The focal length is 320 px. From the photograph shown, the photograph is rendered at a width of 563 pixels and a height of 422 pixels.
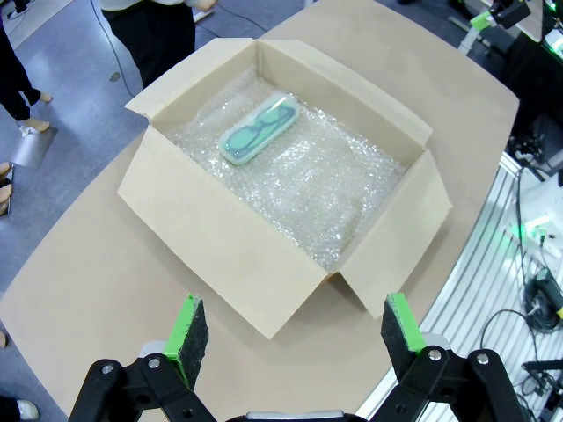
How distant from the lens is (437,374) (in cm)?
8.2

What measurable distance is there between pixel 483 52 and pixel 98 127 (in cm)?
291.0

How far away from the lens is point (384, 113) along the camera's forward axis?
1.576 ft

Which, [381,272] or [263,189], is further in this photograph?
[263,189]

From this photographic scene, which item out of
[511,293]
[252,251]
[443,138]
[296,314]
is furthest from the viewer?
[511,293]

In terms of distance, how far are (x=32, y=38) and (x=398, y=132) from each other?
3175mm

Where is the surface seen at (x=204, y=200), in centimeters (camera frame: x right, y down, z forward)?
(-10.5, -2.0, 42.7)

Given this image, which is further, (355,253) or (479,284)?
(479,284)

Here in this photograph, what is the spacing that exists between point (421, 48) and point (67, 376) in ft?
3.407

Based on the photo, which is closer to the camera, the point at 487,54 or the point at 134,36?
the point at 134,36

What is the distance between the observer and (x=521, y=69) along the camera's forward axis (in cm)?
124.0

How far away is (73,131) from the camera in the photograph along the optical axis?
5.167 ft

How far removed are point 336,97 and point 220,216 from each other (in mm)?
285

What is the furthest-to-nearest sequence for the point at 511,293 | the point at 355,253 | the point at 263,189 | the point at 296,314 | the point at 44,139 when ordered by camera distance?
the point at 44,139 > the point at 511,293 > the point at 263,189 > the point at 296,314 > the point at 355,253

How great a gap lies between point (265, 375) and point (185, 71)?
0.525 metres

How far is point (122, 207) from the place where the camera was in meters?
0.505

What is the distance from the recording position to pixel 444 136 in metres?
0.589

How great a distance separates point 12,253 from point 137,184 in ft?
5.046

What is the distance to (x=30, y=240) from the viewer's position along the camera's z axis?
1.342 metres

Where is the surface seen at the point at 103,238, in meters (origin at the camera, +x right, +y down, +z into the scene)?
(-0.303, 0.039, 0.485)

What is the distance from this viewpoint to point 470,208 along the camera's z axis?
0.538 metres

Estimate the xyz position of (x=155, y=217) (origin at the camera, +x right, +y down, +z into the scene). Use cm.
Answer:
(-19.1, 0.3, 45.9)

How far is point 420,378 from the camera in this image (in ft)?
0.269
